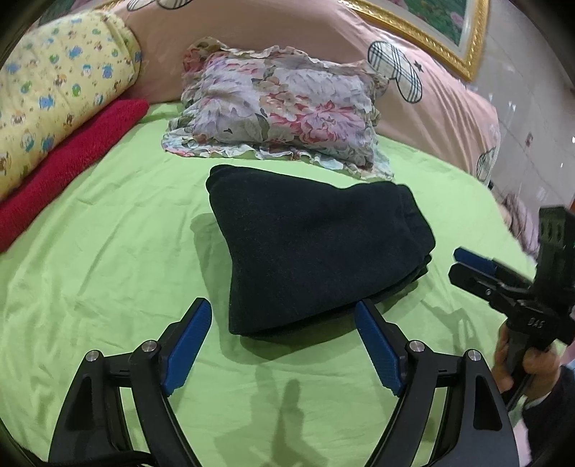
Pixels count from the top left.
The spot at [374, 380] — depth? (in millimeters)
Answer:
161 mm
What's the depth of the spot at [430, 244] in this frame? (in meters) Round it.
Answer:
0.22 m
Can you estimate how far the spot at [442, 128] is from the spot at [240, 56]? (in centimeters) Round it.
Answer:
60 cm
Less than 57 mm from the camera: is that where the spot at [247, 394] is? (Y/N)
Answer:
N
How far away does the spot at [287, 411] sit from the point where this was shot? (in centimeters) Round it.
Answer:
13 cm
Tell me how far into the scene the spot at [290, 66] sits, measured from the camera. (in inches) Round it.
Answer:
13 in
